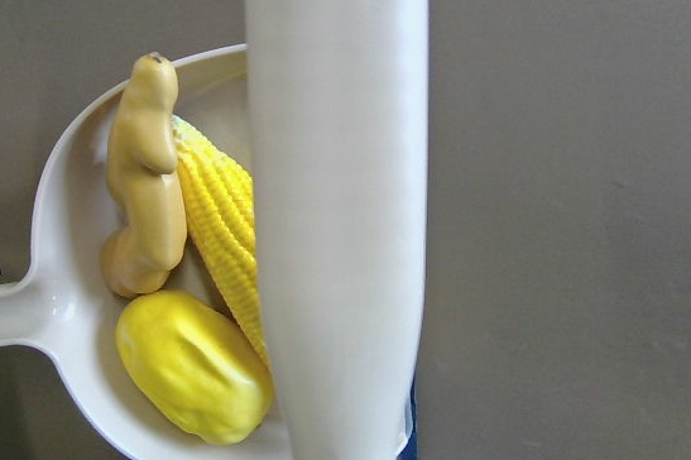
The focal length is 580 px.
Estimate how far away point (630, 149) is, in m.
0.289
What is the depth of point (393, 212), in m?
0.105
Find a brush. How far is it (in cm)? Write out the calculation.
Location: (344, 238)
Opposite edges: (257, 223), (426, 223)
Size in the image = 426 - 257 = 169 px
True size ≈ 3.2 cm
Distance = focal length · true size / size in the image = 580 · 3.2 / 169 = 11.0 cm
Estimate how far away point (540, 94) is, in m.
0.288
